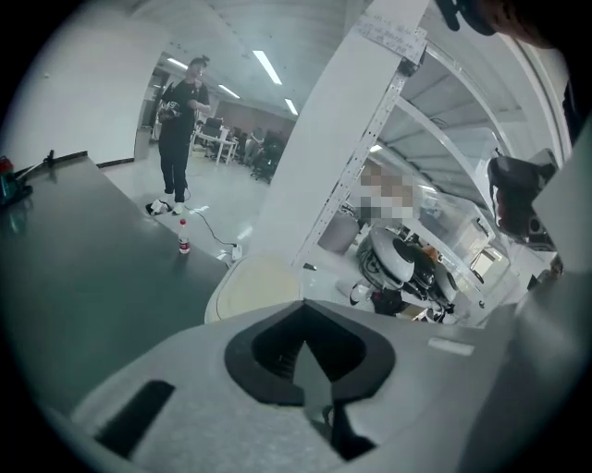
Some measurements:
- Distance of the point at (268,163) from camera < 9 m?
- yes
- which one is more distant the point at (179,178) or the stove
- stove not found
